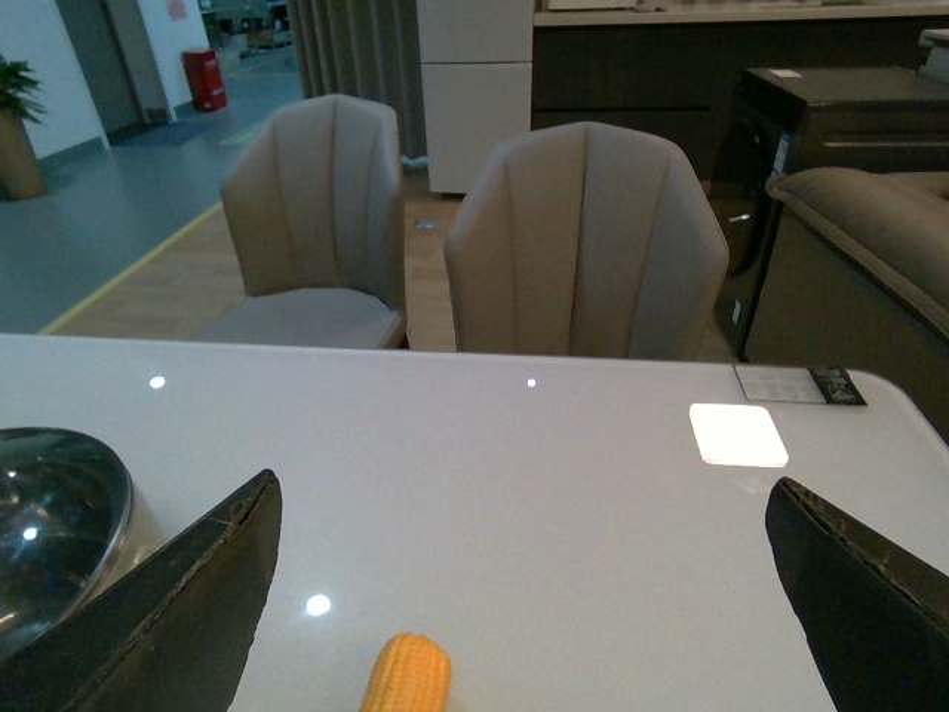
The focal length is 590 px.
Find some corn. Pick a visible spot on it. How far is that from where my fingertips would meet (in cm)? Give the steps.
Where the fingertips would meet: at (521, 495), depth ~ 10.0 cm
Corn: at (409, 678), depth ~ 37.8 cm
Forward = object depth - fingertip depth = 37.8 - 10.0 = 27.8 cm
Right of the fingertips ~ -5.0 cm
Down from the fingertips ~ 18.1 cm
Total distance = sqrt(forward**2 + right**2 + down**2) = sqrt(27.8**2 + (-5.0)**2 + 18.1**2) = 33.5 cm
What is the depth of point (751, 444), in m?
0.65
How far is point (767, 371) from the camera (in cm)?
76.2
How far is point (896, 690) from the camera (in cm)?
7.4
